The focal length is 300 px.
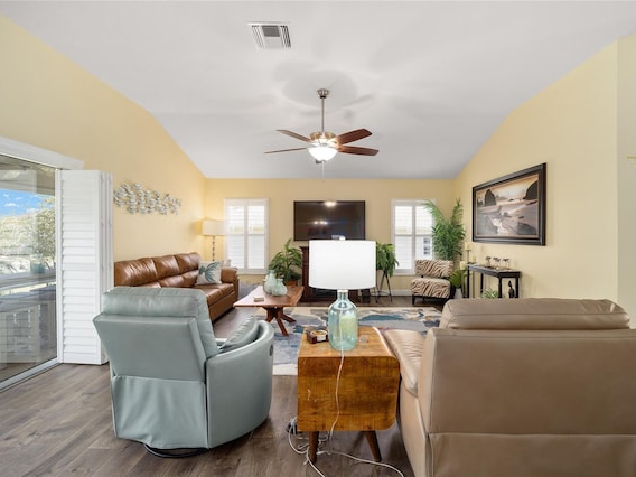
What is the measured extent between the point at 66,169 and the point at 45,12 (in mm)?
1372

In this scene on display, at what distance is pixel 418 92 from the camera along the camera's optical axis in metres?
3.71

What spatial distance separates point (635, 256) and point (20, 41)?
5705 millimetres

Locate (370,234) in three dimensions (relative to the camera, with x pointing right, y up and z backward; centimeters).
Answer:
(116, 9, -656)

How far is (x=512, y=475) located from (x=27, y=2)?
179 inches

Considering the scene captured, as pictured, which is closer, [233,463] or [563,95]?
[233,463]

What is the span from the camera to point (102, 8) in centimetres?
261

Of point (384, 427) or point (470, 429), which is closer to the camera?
point (470, 429)

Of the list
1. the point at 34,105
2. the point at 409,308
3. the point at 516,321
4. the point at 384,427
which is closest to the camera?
the point at 516,321

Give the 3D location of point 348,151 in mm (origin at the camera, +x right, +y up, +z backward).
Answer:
(391, 1070, -3720)

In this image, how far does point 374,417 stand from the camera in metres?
1.68

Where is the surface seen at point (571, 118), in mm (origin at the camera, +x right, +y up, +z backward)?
(2709, 1284, -3088)

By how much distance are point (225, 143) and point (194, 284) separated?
97.5 inches

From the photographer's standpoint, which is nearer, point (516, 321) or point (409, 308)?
point (516, 321)

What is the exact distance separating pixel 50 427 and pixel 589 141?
510cm

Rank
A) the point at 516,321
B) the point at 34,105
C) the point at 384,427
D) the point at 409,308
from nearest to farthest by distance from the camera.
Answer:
the point at 516,321 < the point at 384,427 < the point at 34,105 < the point at 409,308

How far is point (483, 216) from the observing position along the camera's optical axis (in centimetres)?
499

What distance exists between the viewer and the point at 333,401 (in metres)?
1.68

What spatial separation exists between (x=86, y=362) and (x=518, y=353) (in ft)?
12.5

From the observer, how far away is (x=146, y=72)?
3.51 metres

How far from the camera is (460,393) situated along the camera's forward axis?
4.10 ft

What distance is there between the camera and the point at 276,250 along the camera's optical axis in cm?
666

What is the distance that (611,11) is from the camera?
7.62 ft
